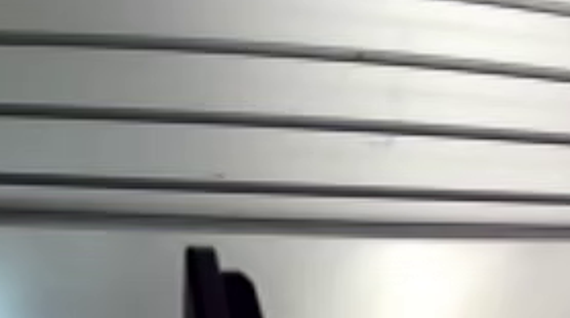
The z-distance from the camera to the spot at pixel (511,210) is 61.1 cm.
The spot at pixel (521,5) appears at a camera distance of 55.5 cm.
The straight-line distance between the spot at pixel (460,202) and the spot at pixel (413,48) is 13.0 cm.
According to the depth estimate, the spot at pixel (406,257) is 59.7 cm from the camera.
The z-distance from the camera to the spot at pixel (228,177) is 55.2 cm.
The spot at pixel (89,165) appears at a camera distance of 52.9 cm.
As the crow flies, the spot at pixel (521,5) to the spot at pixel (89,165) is 33.3 cm.
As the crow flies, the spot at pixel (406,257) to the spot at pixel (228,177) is 15.4 cm.
